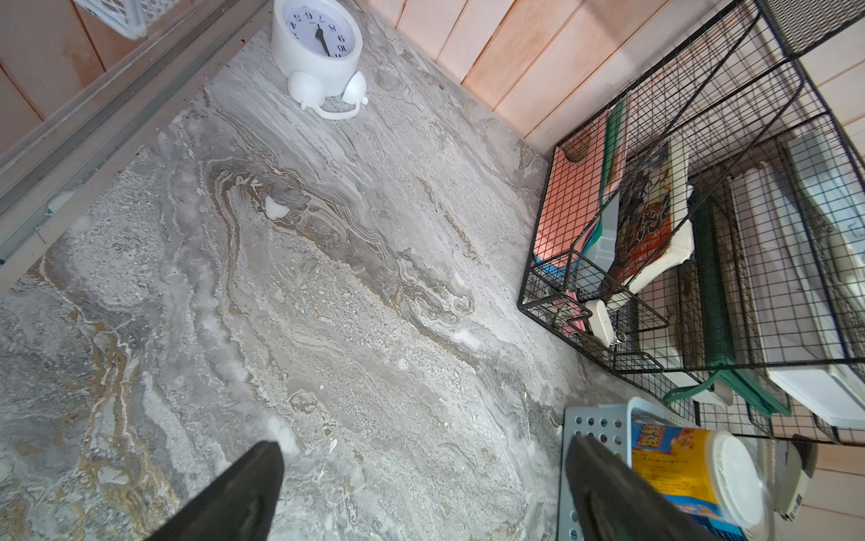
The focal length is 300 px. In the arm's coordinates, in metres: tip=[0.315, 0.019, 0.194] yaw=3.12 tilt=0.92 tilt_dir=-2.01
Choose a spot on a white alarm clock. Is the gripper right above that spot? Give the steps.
White alarm clock: pixel (316, 40)
Spot straight below the gripper: (321, 415)
Offset right in the image ≈ -0.046 m
Offset up in the image ≈ 0.335 m
Image right, in the arm's axes = (cos(yaw), sin(yaw)) = (cos(3.12), sin(3.12)) = (-1.000, 0.022)
Image up, in the arm's axes = (-sin(yaw), cos(yaw)) = (-0.022, -1.000)
Move = offset right × image right + offset up × image up = -0.046 × (-1.000, 0.022) + 0.335 × (-0.022, -1.000) = (0.039, -0.336) m
Goal = tip + move = (0.315, 0.019) + (0.039, -0.336) = (0.354, -0.317) m
Distance to move = √(0.039² + (-0.336)²) = 0.338 m
Lined up (within 0.02 m)? 0.338 ≥ 0.02, so no
